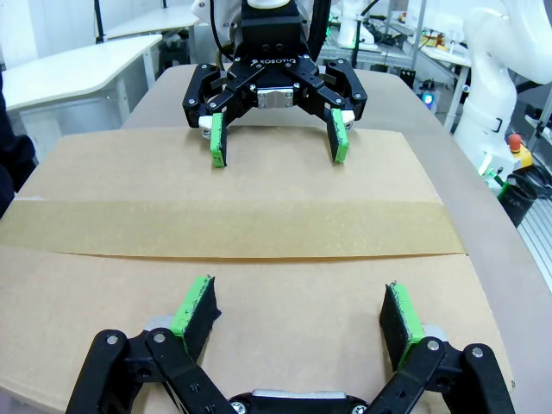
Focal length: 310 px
Q: Determine whether the surface at x=418, y=281 is positioned at a distance of less than 12 cm from the camera.
A: No.
Q: Who's closer to the camera, the surface at x=254, y=37 or the surface at x=157, y=260? Reply in plain English.
A: The surface at x=157, y=260, I think.
Q: Report the point-to-point distance between the surface at x=254, y=37 and the surface at x=446, y=297. [centimetres] Reply in plain English.
A: Around 24.2 cm, point to point.
Q: Depth reading at the surface at x=266, y=297, in centimetres? Reply in plain English.
A: 14.7 cm.
Q: distance from the surface at x=157, y=260 to the surface at x=418, y=281, in centimetres? Reply in plain English.
A: The distance is about 14.0 cm.
Q: Hey, which is nearer the camera, the surface at x=446, y=297 or the surface at x=419, y=204? Reply in plain English.
A: The surface at x=446, y=297 is in front.
Q: Estimate how far from the lens the surface at x=33, y=245 is. [centimetres] Reply in plain English.
A: About 16.0 cm from the camera.
